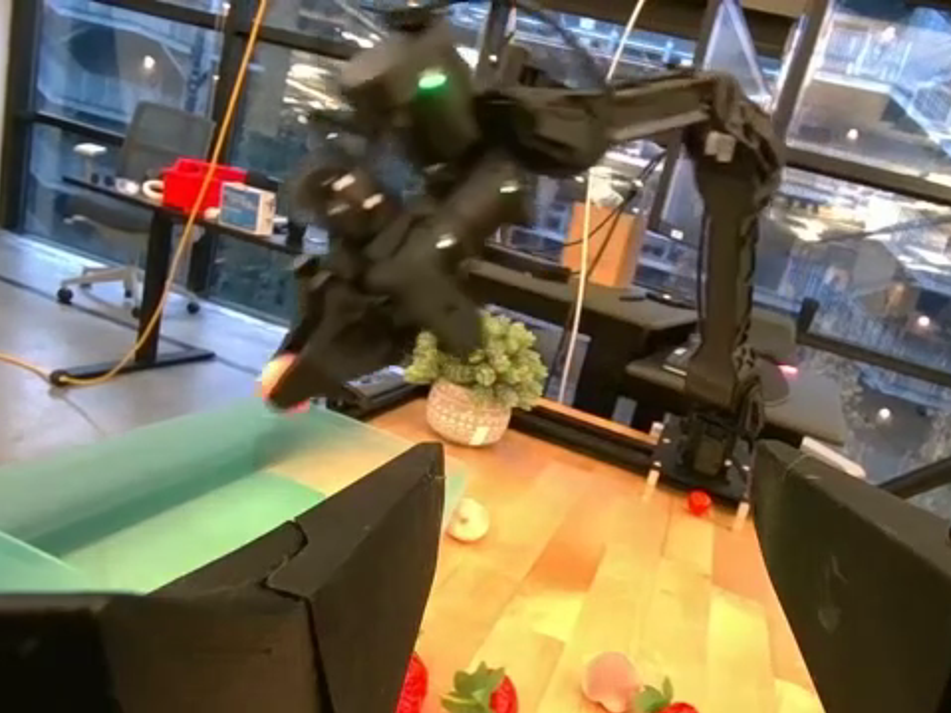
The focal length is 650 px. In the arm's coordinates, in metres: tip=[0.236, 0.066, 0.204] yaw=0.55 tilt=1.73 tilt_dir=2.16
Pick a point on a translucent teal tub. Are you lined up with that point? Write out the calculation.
Translucent teal tub: at (106, 517)
Going straight down, the gripper lands: below the picture
Gap right in the picture ≈ -0.234 m
Gap up in the picture ≈ 0.271 m
Picture right, in the arm's axes = (cos(yaw), sin(yaw)) = (cos(0.55), sin(0.55)) = (0.853, 0.523)
Picture up, in the arm's axes = (-sin(yaw), cos(yaw)) = (-0.523, 0.853)
Move = gap right · picture right + gap up · picture up = -0.234 · (0.853, 0.523) + 0.271 · (-0.523, 0.853) = (-0.341, 0.109) m
New position = tip + move = (0.236, 0.066) + (-0.341, 0.109) = (-0.105, 0.175) m
Length of the move = √((-0.341)² + 0.109²) = 0.358 m
Lined up (within 0.02 m)? 0.358 ≥ 0.02, so no
